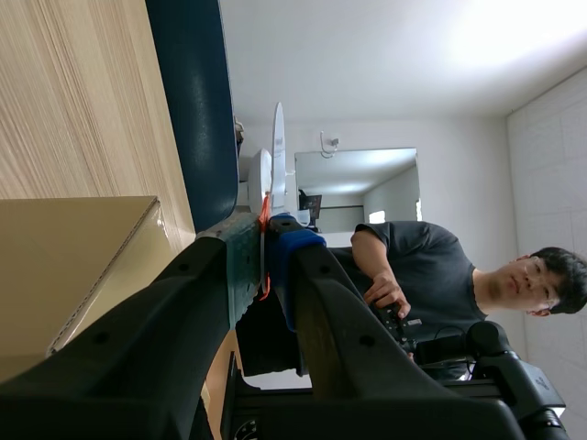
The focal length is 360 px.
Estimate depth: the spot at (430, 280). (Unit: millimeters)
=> About 1150mm.
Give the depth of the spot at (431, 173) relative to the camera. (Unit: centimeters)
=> Somewhere near 265cm.
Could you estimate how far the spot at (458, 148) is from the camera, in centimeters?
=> Roughly 265cm from the viewpoint.
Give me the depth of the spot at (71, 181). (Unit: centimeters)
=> I'd say 27cm.
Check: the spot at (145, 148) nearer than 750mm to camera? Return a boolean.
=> True
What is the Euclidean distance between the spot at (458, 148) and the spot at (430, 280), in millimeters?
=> I get 1826mm.
